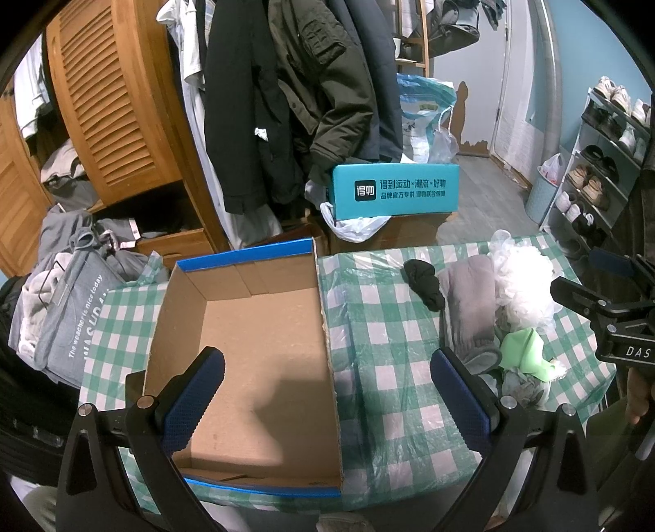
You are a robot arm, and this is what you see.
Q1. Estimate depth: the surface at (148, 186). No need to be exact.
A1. 609 millimetres

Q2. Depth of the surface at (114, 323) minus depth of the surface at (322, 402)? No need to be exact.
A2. 93 millimetres

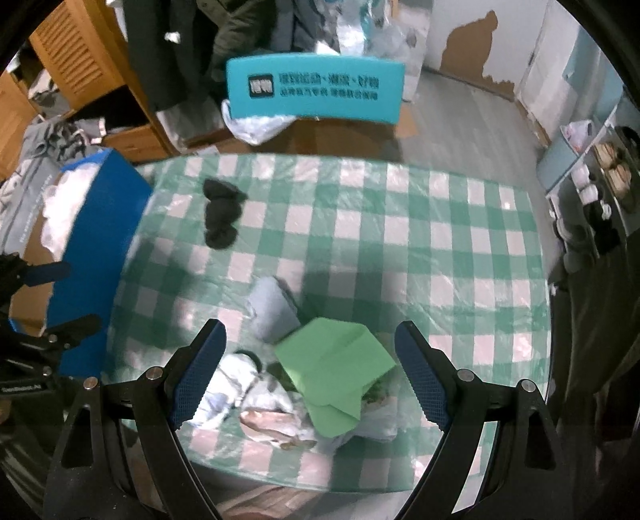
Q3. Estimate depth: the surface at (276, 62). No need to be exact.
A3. 344 millimetres

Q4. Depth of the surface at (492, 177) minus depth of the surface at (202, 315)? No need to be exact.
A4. 469 millimetres

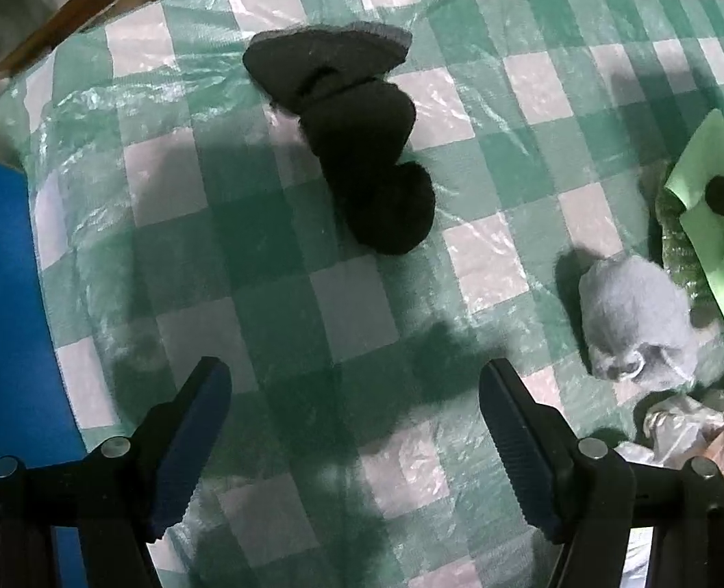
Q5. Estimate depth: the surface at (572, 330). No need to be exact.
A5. 168 millimetres

